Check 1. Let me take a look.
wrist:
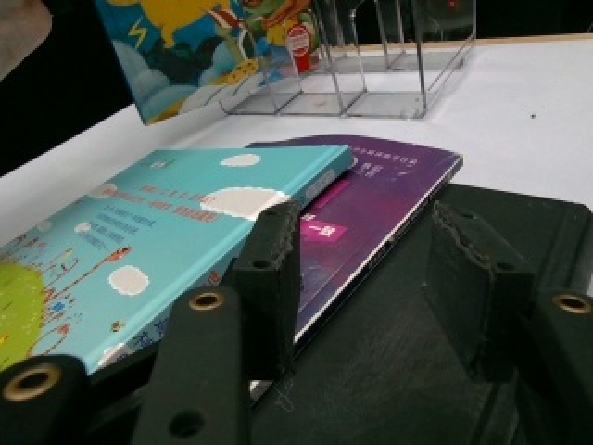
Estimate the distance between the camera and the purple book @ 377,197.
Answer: Depth: 18.6cm.
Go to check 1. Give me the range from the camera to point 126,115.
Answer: About 56.3cm from the camera.
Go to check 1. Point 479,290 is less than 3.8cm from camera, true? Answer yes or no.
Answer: No
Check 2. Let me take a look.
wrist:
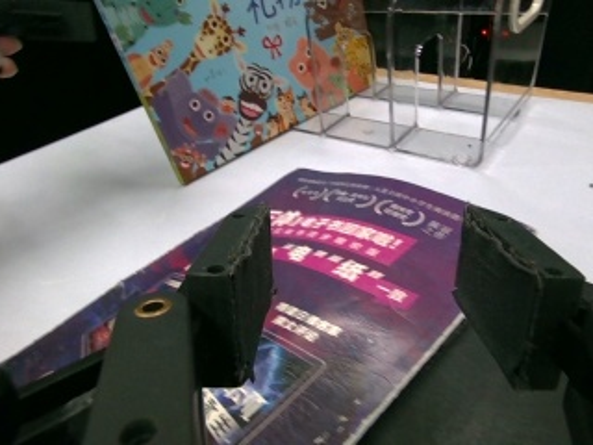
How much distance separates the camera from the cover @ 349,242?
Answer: Close to 20.2cm.
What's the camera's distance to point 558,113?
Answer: It's 36.0cm away.
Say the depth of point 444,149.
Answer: The depth is 33.8cm.
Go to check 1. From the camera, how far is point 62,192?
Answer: It's roughly 42.2cm from the lens.
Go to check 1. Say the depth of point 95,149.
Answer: Depth: 49.2cm.
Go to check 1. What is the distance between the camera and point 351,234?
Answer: It's roughly 17.2cm from the lens.
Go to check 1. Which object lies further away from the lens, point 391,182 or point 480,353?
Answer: It would be point 391,182.
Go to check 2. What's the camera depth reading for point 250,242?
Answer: Point 250,242 sits about 8.7cm away.
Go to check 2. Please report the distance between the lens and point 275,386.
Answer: The camera is 14.7cm from point 275,386.
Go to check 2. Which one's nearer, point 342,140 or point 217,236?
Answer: That's point 217,236.
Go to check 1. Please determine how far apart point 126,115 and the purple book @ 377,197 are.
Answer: I get 47.9cm.
